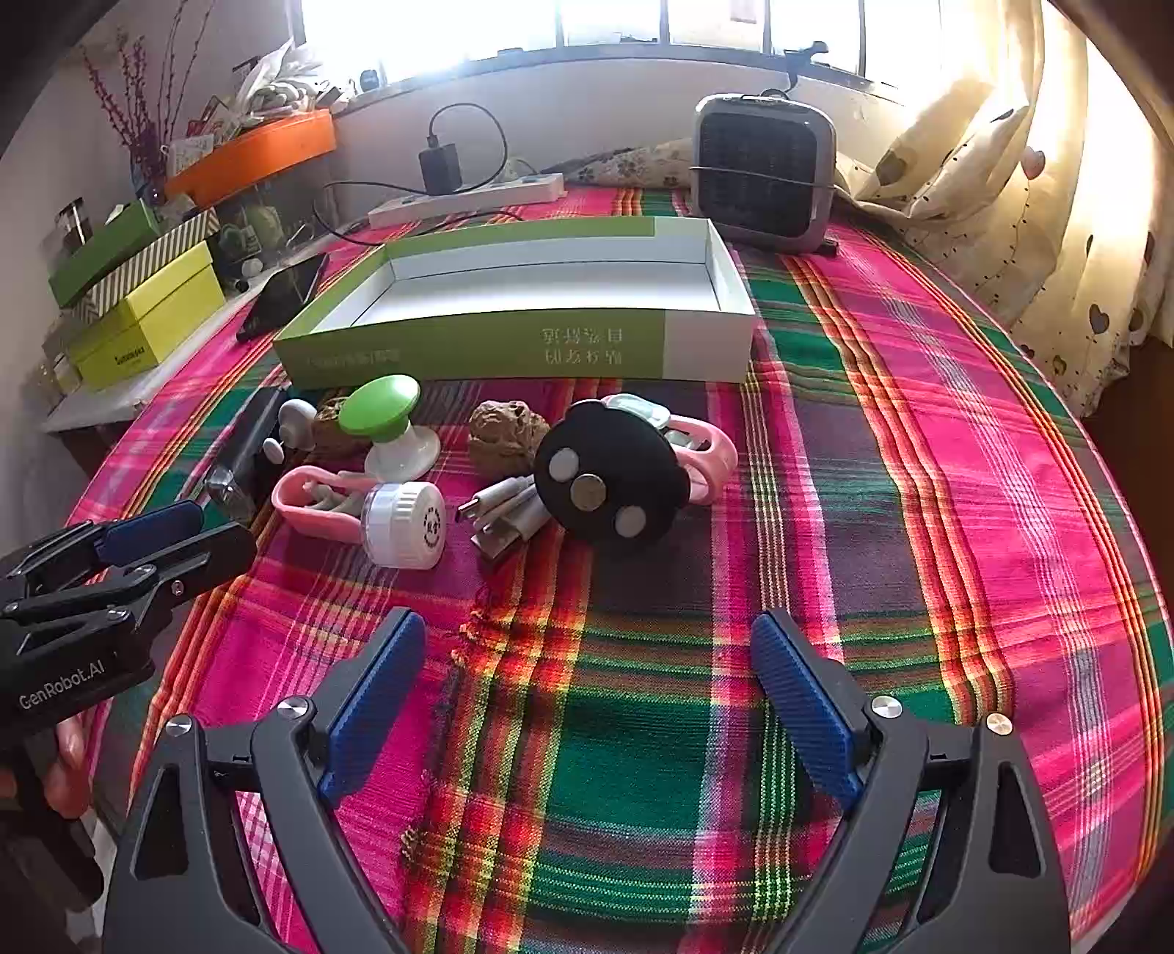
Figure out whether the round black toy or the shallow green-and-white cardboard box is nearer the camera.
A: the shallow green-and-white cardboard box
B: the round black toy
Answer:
B
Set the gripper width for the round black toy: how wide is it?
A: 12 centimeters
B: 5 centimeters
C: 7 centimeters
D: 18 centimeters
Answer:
B
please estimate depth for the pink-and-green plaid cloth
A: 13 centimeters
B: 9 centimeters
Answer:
B
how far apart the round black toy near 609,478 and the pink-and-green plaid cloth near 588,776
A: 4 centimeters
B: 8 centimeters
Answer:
B
